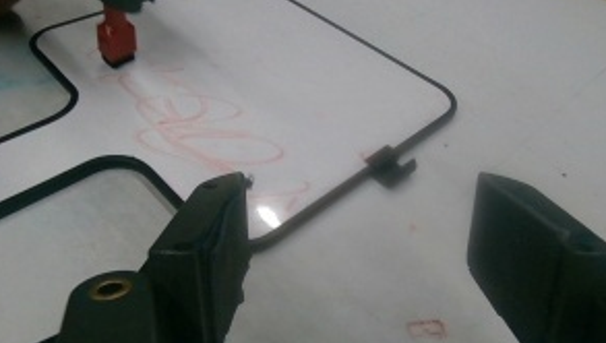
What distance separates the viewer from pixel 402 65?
272 millimetres

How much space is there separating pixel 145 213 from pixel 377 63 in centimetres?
16.2

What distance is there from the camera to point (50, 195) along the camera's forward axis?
19.2cm

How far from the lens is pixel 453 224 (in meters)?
0.193

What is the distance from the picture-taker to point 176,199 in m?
0.189

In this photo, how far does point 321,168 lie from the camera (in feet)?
0.681

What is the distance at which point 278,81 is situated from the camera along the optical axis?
0.253m

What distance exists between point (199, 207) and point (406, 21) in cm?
27.1

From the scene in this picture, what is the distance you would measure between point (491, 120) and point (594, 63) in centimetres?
11.5

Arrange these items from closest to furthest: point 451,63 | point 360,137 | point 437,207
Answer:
point 437,207 < point 360,137 < point 451,63

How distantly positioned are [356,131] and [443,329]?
106 millimetres

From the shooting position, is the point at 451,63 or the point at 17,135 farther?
the point at 451,63

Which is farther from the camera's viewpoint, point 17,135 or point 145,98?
point 145,98

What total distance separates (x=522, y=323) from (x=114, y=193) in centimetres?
16.6

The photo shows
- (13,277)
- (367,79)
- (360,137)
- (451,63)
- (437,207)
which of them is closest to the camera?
(13,277)

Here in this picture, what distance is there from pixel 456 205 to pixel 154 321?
0.164 metres

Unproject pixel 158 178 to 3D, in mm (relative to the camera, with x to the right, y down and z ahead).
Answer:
(-62, 3, 197)

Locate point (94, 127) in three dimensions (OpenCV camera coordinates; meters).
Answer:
(-0.098, -0.021, 0.218)

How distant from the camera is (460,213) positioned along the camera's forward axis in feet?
0.649

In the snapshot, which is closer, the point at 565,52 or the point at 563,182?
the point at 563,182

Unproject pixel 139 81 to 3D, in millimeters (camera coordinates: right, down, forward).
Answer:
(-86, -47, 245)

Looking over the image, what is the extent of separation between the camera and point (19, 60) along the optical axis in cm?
25.8

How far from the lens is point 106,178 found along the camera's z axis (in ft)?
0.655
